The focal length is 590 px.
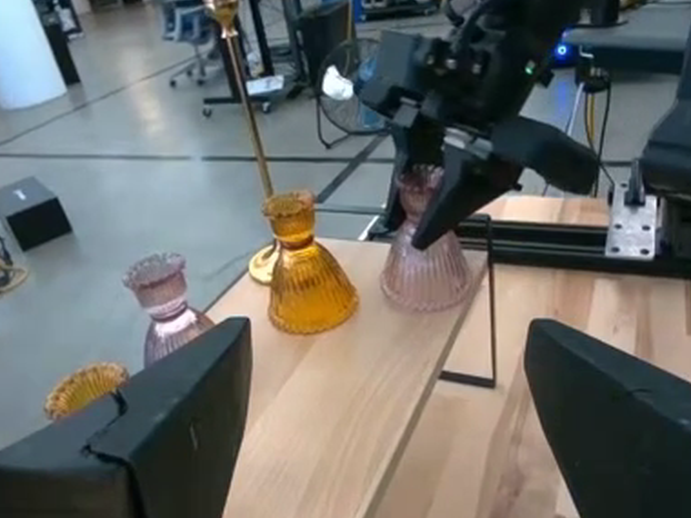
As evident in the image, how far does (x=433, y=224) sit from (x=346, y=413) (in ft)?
0.449

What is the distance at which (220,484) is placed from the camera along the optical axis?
3.52 inches

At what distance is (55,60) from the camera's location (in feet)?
17.469

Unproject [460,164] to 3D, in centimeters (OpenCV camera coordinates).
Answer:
(7.3, -6.0, 37.3)

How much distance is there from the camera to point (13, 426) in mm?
1886

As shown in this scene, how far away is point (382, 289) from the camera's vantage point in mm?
460

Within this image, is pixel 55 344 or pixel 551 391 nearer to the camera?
pixel 551 391

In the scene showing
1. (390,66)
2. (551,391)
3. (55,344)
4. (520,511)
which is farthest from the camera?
(55,344)

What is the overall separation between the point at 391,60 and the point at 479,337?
1.109 ft

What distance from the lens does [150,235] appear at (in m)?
2.887

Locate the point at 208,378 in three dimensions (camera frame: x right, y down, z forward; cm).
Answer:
(-1.9, 1.6, 8.1)

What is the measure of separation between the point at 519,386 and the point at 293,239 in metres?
0.271

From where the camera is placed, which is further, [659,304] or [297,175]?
[297,175]

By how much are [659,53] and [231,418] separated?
106.5cm

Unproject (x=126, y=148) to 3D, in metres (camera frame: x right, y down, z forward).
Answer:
(-1.539, -0.780, 4.082)

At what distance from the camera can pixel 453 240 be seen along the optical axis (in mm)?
435

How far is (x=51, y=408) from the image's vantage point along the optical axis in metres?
0.265

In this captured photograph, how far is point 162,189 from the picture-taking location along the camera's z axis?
333.7cm

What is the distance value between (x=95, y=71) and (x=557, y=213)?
6.131 meters

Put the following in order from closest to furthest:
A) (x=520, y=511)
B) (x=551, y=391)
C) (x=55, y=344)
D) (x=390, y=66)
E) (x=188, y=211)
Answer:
(x=551, y=391), (x=390, y=66), (x=520, y=511), (x=55, y=344), (x=188, y=211)

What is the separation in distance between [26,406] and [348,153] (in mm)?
2102

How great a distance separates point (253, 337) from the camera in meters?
0.439

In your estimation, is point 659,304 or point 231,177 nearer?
point 659,304
